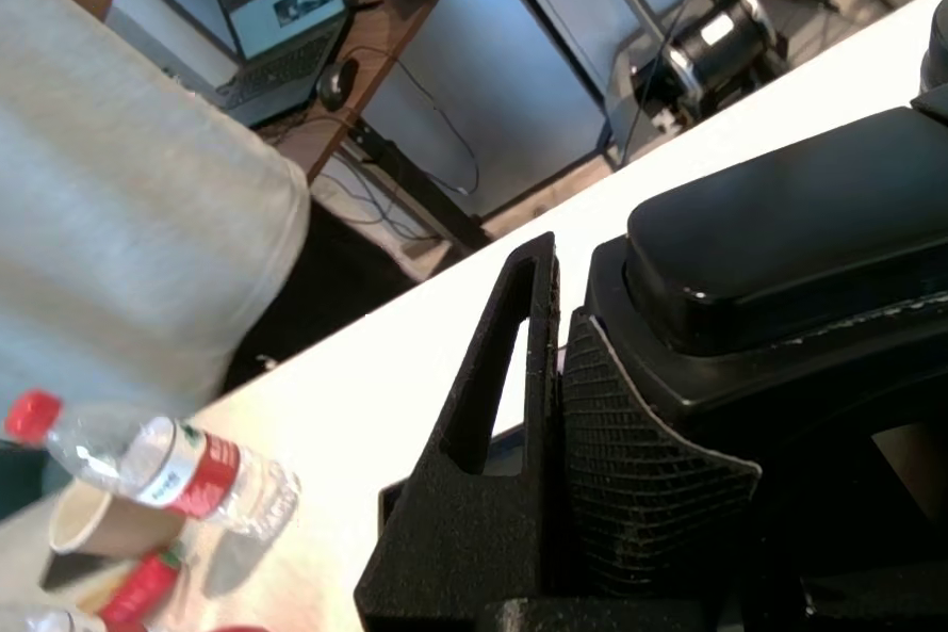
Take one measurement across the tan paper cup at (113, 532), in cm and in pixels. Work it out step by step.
Physical size ~ 9.7 cm
Edges: (52, 512), (159, 547)
Size in the image = sqrt((159 - 52)**2 + (547 - 512)**2) = 113 px
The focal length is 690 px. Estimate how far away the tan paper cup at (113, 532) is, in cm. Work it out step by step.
Distance = focal length * physical size / size in the image = 690 * 9.7 / 113 = 59.2 cm
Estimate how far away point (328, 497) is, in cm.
56.5
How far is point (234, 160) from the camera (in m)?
0.700
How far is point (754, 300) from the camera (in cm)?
6.7
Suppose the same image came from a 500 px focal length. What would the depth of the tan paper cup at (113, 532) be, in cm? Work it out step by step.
Distance = focal length * physical size / size in the image = 500 * 9.7 / 113 = 42.9 cm
